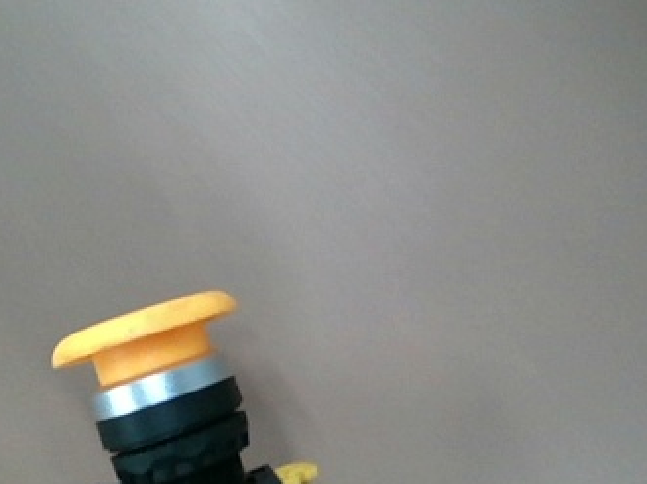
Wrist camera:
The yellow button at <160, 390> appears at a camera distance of fourteen centimetres.
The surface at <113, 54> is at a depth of twenty-two centimetres.
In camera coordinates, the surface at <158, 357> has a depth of fourteen centimetres.
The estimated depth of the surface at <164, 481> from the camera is fourteen centimetres.
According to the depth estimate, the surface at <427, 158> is twenty-one centimetres from the camera.
